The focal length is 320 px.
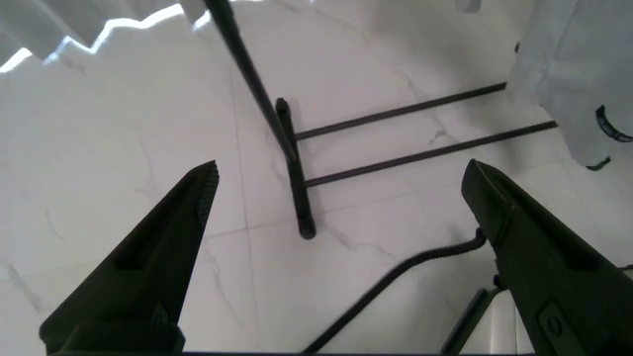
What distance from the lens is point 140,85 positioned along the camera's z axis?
1040 millimetres

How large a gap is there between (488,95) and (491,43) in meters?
0.190

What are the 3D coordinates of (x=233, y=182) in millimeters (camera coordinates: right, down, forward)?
(-216, 11, 874)

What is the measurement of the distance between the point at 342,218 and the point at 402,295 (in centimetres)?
22.2

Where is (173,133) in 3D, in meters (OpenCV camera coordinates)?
(-0.416, -0.132, 0.956)

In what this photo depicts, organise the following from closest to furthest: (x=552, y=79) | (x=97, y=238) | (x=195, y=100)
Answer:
(x=552, y=79) → (x=97, y=238) → (x=195, y=100)

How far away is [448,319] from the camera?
2.264 feet

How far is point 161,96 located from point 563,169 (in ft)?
3.734

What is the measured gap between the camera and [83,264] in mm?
832

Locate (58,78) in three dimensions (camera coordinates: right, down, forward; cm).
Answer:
(-87.1, -34.2, 109.4)

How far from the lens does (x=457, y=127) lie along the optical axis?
84.8 cm

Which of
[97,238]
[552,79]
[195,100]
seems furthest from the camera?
[195,100]

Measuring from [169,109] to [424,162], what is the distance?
76.7 cm

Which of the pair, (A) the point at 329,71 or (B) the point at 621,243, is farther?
(A) the point at 329,71

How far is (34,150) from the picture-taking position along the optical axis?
3.267 ft

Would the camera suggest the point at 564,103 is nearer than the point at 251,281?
Yes

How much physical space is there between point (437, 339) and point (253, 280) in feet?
1.408

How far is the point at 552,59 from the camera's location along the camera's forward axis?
50.8 cm

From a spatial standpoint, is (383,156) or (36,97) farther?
(36,97)

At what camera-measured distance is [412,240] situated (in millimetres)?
762

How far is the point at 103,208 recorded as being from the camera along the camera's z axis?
0.890 m

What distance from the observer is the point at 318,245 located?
0.785 metres

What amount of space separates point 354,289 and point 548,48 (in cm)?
58.6
